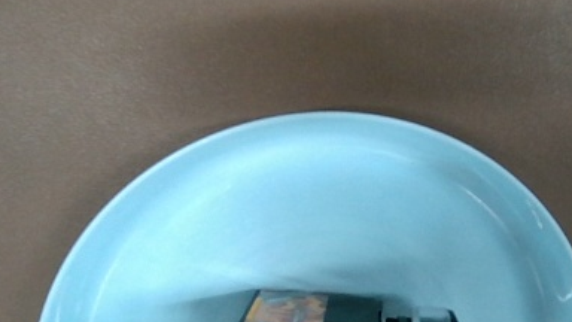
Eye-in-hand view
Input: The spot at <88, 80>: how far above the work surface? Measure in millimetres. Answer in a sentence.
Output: Its height is 0 mm.
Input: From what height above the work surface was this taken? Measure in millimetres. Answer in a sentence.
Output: The camera is at 189 mm.
